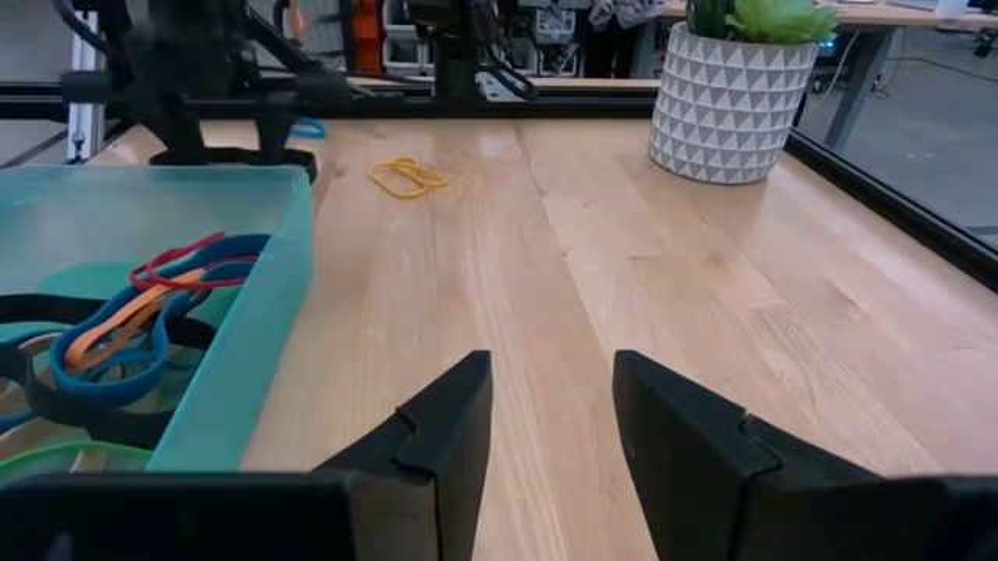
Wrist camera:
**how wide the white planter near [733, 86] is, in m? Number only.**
0.120

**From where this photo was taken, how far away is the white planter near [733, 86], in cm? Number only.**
43.2

